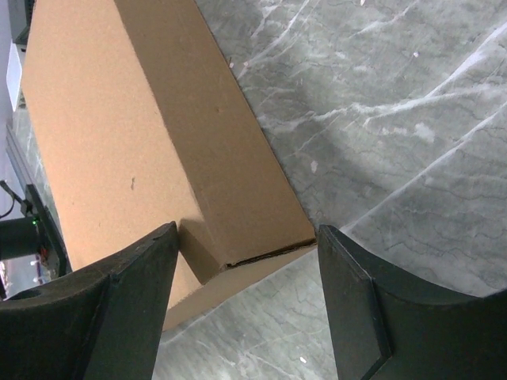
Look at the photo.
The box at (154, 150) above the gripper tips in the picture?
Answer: Yes.
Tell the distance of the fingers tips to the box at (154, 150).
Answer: 5.6 cm.
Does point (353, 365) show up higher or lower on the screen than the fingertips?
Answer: Lower.
